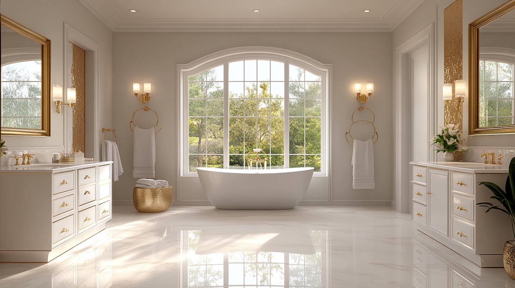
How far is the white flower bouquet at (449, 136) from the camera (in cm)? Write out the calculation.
Edges: (432, 137), (465, 137)
Actual span ≈ 33.3 cm
Span in the image = 465 - 432 = 33 px
Focal length ≈ 340 px
Distance = focal length × actual span / span in the image = 340 × 33.3 / 33 = 343.1 cm
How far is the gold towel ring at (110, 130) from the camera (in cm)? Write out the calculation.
Edges: (102, 128), (117, 144)
Actual span ≈ 32.3 cm
Span in the image = √((117 - 102)² + (144 - 128)²) = 22 px
Distance = focal length × actual span / span in the image = 340 × 32.3 / 22 = 499.2 cm
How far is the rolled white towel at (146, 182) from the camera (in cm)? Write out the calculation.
Edges: (136, 181), (155, 182)
Actual span ≈ 27.0 cm
Span in the image = √((155 - 136)² + (182 - 181)²) = 19 px
Distance = focal length × actual span / span in the image = 340 × 27.0 / 19 = 483.2 cm
